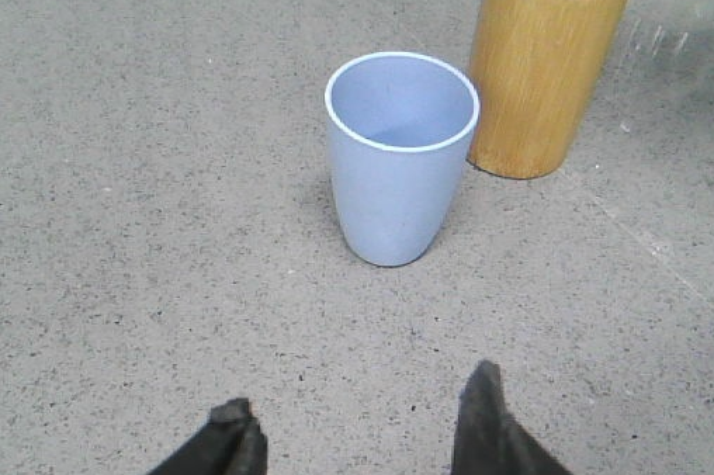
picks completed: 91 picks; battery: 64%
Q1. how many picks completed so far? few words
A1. 91 picks completed

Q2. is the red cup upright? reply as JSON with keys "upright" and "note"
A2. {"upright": true, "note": "the cup is light blue, not red"}

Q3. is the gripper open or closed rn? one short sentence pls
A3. The gripper is open.

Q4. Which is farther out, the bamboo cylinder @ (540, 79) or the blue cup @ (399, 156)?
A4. The bamboo cylinder

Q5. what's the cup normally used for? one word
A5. Drinking

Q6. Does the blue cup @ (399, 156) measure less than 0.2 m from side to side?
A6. Yes

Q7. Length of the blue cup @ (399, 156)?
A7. 0.119 m

